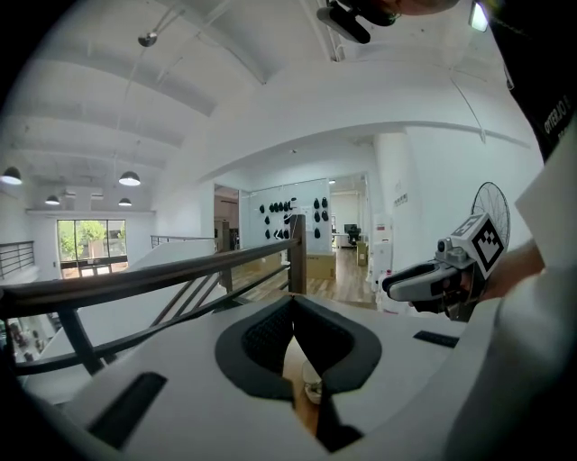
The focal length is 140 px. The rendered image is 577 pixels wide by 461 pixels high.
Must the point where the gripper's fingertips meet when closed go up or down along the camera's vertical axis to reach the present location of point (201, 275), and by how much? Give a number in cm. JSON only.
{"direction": "down", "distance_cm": 13.3}

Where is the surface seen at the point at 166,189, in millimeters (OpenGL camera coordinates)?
(-3680, 1202, -3173)

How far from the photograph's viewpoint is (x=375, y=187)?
2587 millimetres

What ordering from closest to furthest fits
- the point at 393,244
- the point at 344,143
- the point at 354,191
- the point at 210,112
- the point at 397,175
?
1. the point at 397,175
2. the point at 393,244
3. the point at 210,112
4. the point at 344,143
5. the point at 354,191

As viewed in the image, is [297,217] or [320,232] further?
[320,232]

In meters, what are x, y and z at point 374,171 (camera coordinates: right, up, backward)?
(1.893, 1.285, -2.582)

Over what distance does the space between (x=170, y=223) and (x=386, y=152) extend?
5395mm

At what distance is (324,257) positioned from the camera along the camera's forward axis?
2.731m

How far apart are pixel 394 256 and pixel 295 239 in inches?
62.94

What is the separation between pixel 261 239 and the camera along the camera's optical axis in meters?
3.931

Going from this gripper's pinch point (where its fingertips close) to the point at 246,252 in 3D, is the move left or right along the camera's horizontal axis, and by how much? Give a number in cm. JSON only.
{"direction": "left", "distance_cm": 24.1}

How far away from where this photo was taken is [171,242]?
1478 millimetres

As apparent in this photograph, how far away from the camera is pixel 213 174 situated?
2.132 metres

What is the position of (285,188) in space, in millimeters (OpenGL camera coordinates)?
(-97, 1106, -3574)

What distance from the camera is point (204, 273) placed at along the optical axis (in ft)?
1.618

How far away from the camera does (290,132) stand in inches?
54.24

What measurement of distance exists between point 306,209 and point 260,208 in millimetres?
1408

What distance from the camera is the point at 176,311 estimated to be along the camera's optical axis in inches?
52.43

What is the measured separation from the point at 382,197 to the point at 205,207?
3.809m

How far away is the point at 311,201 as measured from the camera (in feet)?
10.743

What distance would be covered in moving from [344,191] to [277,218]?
3.320 metres

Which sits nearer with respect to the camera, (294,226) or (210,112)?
(294,226)

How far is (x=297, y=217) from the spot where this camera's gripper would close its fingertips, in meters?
1.357

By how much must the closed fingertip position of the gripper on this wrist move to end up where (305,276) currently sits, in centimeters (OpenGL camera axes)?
(17.8, -49.3, -139.2)

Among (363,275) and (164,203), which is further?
(164,203)

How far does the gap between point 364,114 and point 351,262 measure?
3.736m

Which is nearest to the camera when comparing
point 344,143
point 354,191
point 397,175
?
point 397,175
